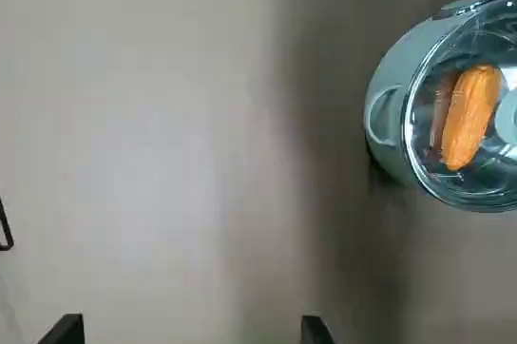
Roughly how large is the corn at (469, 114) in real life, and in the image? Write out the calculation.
True size: about 13.3 cm
Edges: (455, 169), (483, 66)
Size in the image = sqrt((483 - 455)^2 + (169 - 66)^2) = 107 px
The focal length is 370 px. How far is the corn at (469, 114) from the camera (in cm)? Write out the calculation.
Distance = focal length * true size / size in the image = 370 * 13.3 / 107 = 46.0 cm
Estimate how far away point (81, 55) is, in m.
0.53
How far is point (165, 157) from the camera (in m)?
0.58
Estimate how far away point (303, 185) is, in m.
0.58
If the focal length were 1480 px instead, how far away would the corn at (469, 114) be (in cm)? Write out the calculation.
Distance = focal length * true size / size in the image = 1480 * 13.3 / 107 = 184.0 cm
